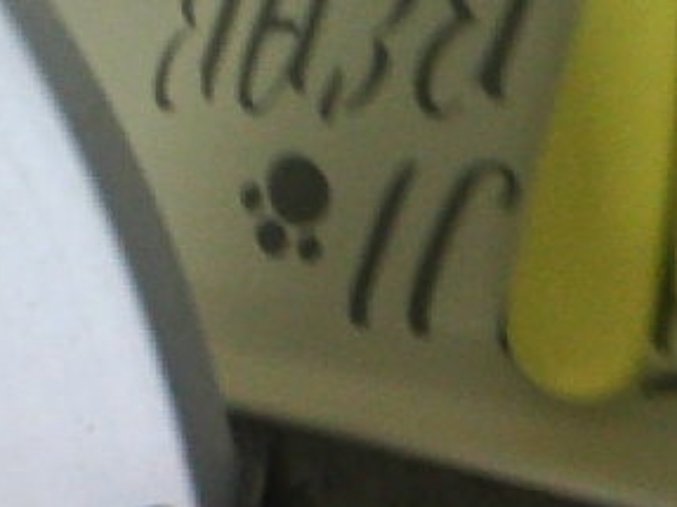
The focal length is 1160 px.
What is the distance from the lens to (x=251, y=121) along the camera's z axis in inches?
8.97

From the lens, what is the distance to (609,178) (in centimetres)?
18.4

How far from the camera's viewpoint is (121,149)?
102 mm

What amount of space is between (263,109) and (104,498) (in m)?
0.121

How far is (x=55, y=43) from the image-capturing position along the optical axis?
0.104 meters

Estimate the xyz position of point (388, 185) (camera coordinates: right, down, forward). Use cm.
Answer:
(0.9, -1.2, 21.0)

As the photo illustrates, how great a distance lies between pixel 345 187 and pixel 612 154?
5.0cm

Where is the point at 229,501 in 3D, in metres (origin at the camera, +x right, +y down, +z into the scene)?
(-0.009, 0.021, 0.099)

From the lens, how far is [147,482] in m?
0.112

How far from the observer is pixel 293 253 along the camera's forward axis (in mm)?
220

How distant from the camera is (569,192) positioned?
0.615 feet

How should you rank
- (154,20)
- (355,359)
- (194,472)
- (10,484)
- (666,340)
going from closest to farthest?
(194,472), (10,484), (666,340), (355,359), (154,20)

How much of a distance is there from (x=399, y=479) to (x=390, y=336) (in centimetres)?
2.6

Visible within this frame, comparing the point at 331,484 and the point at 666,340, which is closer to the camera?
the point at 666,340

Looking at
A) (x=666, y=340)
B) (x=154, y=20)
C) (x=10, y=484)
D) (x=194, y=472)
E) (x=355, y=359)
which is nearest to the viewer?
(x=194, y=472)

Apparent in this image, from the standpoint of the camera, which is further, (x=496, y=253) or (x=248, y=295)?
(x=248, y=295)

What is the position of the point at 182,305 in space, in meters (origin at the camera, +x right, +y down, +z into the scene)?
(-0.013, 0.005, 0.100)

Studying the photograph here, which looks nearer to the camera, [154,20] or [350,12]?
[350,12]

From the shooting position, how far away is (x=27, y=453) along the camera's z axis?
0.123 metres

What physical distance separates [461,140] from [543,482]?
2.31 inches

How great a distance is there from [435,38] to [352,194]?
0.031 metres

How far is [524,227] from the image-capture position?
0.627 ft

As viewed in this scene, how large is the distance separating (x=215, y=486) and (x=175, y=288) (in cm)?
1.7
